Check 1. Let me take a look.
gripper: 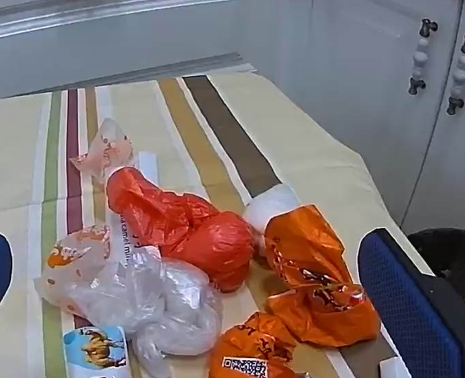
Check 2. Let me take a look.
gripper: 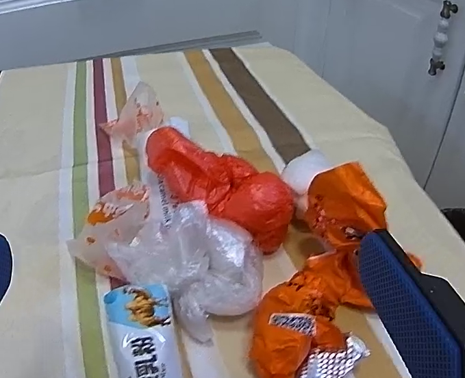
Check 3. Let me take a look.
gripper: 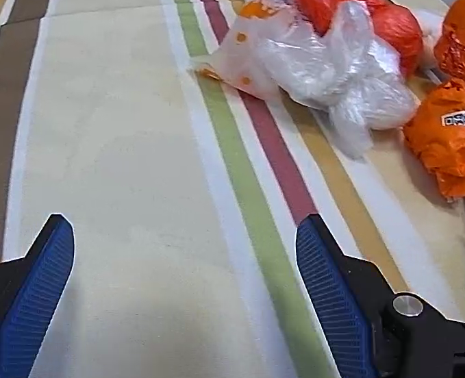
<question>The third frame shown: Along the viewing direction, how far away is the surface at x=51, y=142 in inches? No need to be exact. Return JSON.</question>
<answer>{"answer_in": 7}</answer>
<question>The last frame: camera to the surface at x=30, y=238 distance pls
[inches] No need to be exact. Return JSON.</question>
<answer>{"answer_in": 6}</answer>
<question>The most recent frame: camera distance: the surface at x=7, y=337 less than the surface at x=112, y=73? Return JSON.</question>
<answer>{"answer": true}</answer>
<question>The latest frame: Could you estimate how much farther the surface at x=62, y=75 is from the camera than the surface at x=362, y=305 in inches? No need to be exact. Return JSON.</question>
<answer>{"answer_in": 5}</answer>
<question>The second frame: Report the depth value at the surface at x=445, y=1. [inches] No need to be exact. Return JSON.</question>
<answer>{"answer_in": 20}</answer>
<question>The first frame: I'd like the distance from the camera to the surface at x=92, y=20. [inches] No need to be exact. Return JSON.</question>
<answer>{"answer_in": 25}</answer>
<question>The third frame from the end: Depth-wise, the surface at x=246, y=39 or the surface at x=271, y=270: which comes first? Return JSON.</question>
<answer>{"answer": "surface at x=271, y=270"}</answer>
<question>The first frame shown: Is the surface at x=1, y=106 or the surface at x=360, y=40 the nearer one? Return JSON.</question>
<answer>{"answer": "surface at x=1, y=106"}</answer>
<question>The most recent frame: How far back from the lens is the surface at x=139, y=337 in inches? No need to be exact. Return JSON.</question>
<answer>{"answer_in": 5}</answer>
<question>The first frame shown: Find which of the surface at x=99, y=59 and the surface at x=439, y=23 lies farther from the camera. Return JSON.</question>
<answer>{"answer": "surface at x=99, y=59"}</answer>
